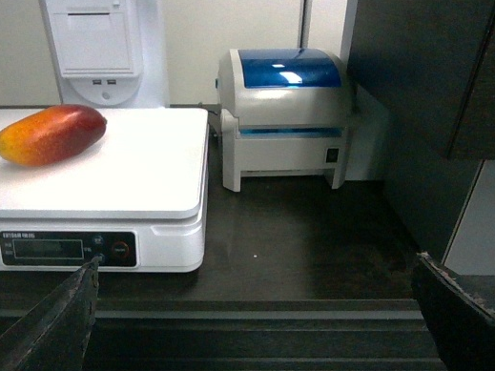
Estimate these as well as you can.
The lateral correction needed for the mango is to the left.
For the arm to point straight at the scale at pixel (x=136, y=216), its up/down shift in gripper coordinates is 0.130 m down.
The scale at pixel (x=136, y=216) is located 0.265 m from the end effector's fingertips.
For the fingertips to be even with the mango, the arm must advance 0.304 m.
